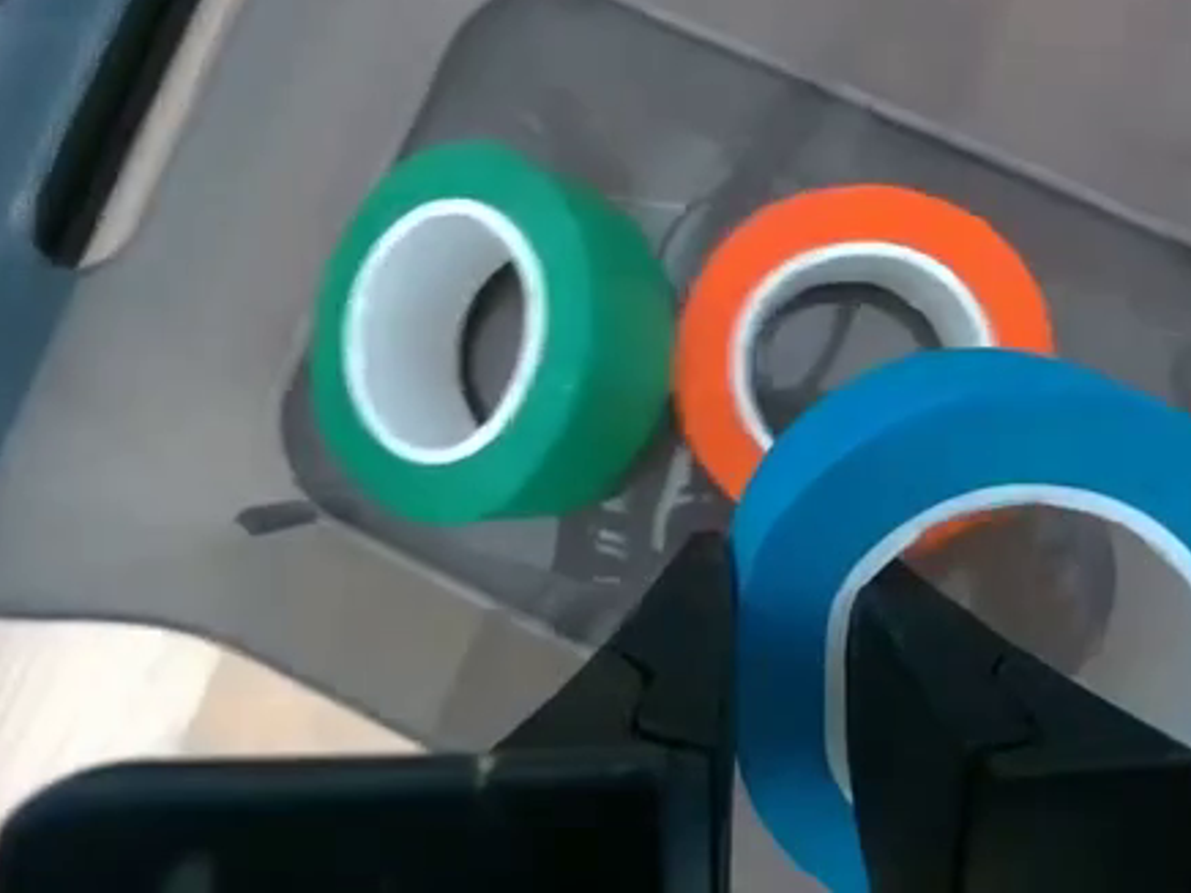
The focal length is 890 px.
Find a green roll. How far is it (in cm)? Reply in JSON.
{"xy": [471, 211], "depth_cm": 13.7}
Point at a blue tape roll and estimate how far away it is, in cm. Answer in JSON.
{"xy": [968, 430], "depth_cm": 9.1}
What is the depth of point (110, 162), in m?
0.180
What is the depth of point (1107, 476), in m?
0.093
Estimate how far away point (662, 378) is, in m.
0.145
